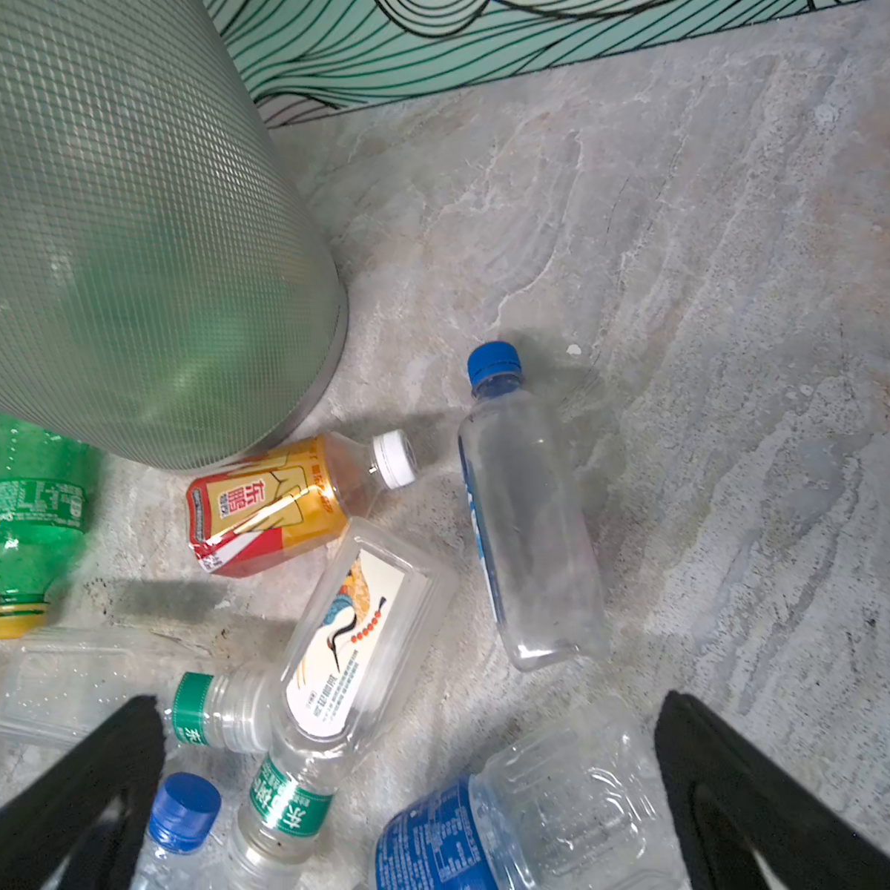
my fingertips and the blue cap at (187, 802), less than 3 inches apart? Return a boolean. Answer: false
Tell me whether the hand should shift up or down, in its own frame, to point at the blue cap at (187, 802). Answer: down
